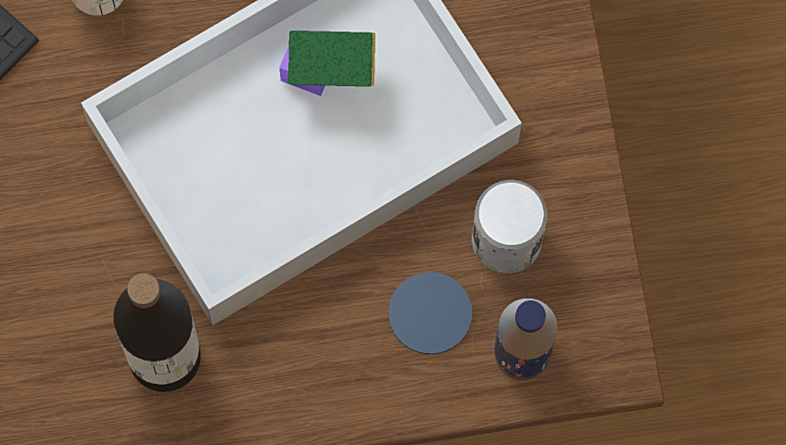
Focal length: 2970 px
Looking through the camera, the sponge near (331, 58) is about 3.10 meters away.
Pixel (381, 191) sits 3.16 meters from the camera.
Seen from the camera, the bottle near (525, 338) lies at a depth of 2.97 meters.
